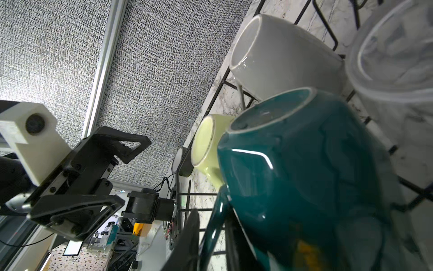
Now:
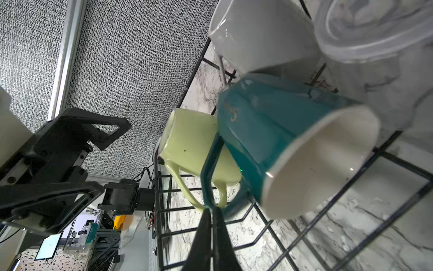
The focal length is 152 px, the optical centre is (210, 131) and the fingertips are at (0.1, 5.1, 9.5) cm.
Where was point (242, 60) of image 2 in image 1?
[260, 90]
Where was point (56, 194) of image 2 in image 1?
[85, 205]
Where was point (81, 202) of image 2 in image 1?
[104, 213]
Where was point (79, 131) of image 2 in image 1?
[108, 147]
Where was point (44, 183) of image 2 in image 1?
[76, 195]
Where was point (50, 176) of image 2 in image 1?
[82, 187]
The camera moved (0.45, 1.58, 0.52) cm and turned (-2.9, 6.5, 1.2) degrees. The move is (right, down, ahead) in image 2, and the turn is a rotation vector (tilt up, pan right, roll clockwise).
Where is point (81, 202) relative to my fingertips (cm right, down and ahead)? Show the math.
Same point in image 1: (104, 213)
Lens distortion: small, but non-square pixels can throw off triangulation
Depth by eye: about 16.6 cm
Right of the camera: about -14.2 cm
Down from the camera: about 7.3 cm
From the fingertips = (right, down, depth) - fingertips = (-14.2, 7.3, 16.6) - (0.1, 5.1, 9.5) = (-14.3, 2.2, 7.1) cm
Would closing now pinch that exact spot? no
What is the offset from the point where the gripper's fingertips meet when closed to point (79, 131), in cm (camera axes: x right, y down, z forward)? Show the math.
Same point in image 1: (108, 147)
Lens distortion: small, but non-square pixels can throw off triangulation
Depth by eye: about 20.6 cm
Right of the camera = (x - centre x) * depth / focal length = (79 - 210) * 20.6 / 152 = -17.8 cm
Down from the camera = (y - centre y) * depth / focal length = (131 - 131) * 20.6 / 152 = 0.0 cm
From the fingertips = (right, down, depth) - fingertips = (-17.8, 0.0, 20.6) - (0.1, 5.1, 9.5) = (-17.9, -5.1, 11.1) cm
Would closing now pinch that exact spot? no
